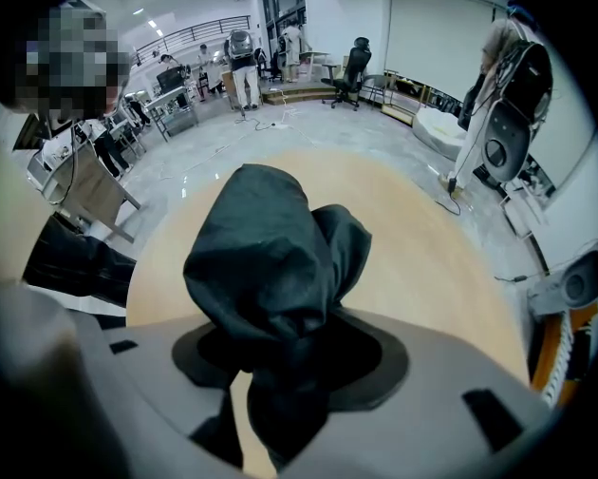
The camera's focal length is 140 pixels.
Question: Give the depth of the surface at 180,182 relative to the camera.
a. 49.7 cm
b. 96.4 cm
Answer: b

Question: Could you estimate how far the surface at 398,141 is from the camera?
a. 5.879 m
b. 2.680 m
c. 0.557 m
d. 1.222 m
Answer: d

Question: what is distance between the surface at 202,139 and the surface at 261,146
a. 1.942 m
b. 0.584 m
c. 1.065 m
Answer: c

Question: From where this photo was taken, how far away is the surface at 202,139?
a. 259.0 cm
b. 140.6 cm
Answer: b

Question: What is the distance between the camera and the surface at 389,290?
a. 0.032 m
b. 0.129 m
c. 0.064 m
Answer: b

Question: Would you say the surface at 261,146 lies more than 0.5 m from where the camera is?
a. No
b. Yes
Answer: b

